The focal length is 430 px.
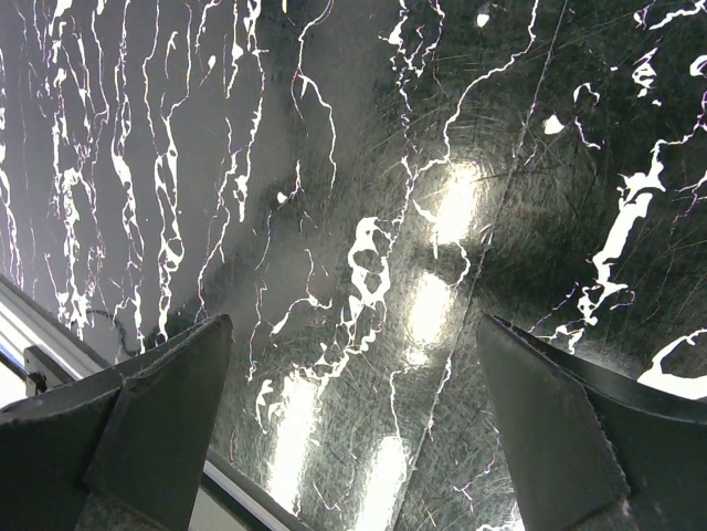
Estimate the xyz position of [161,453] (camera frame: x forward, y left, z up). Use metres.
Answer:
(0.097, 0.045, -0.041)

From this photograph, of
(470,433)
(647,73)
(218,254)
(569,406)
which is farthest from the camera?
(218,254)

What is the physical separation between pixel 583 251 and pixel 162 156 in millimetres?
255

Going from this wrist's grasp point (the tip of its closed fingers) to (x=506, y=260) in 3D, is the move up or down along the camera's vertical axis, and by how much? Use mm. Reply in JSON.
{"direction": "up", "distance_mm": 23}

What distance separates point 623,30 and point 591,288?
0.283ft

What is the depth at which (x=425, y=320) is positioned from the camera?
19.8cm

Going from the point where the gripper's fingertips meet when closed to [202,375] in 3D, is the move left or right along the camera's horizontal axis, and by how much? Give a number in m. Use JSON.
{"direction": "left", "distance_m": 0.042}

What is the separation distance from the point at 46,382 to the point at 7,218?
17.6 centimetres

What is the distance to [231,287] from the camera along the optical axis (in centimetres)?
26.8

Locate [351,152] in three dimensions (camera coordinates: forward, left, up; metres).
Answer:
(0.203, 0.003, 0.055)

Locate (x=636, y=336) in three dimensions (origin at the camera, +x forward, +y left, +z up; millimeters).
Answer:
(152, -99, -24)

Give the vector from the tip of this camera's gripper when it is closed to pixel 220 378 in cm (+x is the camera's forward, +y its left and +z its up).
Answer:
(-0.9, 4.3, -1.6)

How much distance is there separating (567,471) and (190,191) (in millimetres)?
256

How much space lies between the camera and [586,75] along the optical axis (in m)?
0.147

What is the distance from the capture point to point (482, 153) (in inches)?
6.72

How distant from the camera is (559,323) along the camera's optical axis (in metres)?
0.166

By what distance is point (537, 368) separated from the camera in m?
0.102

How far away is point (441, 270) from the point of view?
18.9cm

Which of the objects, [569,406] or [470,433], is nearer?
[569,406]

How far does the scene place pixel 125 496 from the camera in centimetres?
8.2

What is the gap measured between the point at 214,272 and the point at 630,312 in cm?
22.5

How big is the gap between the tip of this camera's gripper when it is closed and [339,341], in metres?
0.082

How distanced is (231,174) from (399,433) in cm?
17.0

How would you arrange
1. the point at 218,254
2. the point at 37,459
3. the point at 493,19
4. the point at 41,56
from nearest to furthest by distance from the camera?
the point at 37,459
the point at 493,19
the point at 218,254
the point at 41,56

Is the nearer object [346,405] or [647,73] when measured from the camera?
[647,73]

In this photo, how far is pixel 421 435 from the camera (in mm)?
210

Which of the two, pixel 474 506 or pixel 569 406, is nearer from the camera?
pixel 569 406
